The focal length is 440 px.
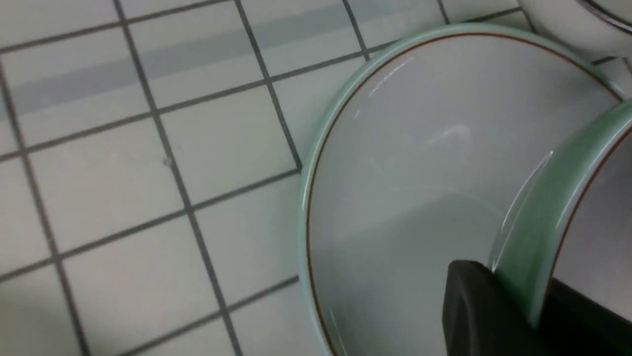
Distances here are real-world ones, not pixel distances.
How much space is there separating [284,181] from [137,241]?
0.199ft

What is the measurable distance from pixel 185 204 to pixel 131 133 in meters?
0.034

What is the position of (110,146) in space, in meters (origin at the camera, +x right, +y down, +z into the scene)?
(-0.078, -0.014, 0.170)

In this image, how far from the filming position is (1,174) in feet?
0.523

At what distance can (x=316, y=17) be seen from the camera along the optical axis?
0.204 m

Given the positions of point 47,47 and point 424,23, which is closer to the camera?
point 47,47

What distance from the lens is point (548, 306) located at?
9.3cm

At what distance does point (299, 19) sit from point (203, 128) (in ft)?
0.222

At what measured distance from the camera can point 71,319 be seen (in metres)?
0.155

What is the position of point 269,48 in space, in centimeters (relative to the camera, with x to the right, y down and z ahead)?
(-2.1, -5.9, 19.5)

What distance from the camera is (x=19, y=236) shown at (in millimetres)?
157

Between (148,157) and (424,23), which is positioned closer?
(148,157)

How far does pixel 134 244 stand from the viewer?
16.6 cm

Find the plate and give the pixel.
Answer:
(394,162)

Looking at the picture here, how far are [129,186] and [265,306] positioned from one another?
0.228 ft

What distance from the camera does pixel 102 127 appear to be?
170 mm

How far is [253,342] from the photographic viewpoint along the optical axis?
0.169 m

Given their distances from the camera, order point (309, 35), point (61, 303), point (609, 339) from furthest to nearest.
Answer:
point (309, 35), point (61, 303), point (609, 339)
